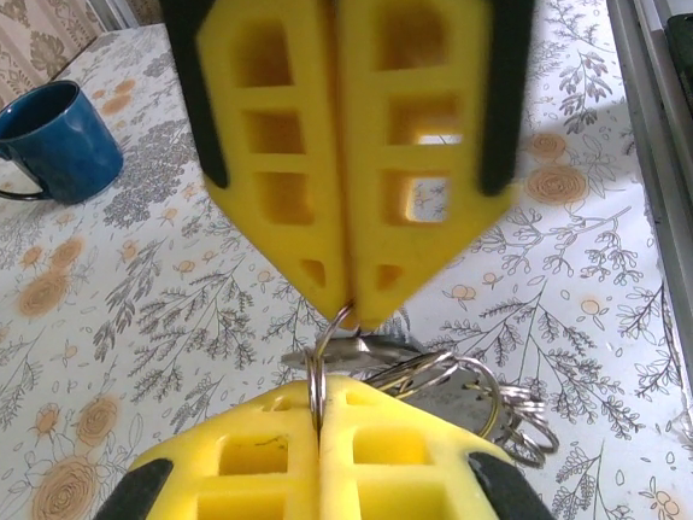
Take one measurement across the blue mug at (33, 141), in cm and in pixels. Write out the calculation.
True size: about 11.0 cm
Edges: (8, 104), (74, 202)
Apparent size = sqrt((74 - 8)^2 + (202 - 104)^2) = 118 px
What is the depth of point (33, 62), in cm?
67.1
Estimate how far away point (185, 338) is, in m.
0.315
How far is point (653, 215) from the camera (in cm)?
28.4
